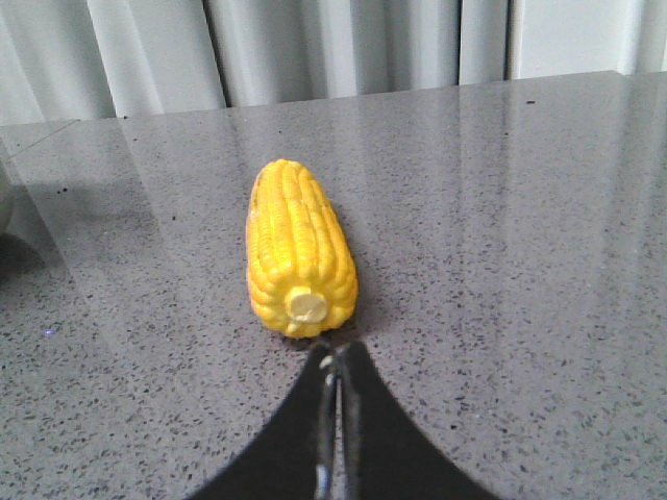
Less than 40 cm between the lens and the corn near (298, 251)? yes
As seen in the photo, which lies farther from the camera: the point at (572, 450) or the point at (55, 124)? the point at (55, 124)
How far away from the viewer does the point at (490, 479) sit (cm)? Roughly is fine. 17 cm
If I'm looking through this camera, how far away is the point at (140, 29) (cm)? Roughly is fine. 62 cm
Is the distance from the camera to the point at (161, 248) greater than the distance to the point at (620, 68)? no
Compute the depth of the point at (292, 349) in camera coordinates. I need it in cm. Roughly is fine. 24 cm
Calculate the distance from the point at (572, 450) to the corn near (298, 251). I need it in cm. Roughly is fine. 13 cm
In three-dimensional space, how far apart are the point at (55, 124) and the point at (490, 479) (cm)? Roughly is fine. 71 cm
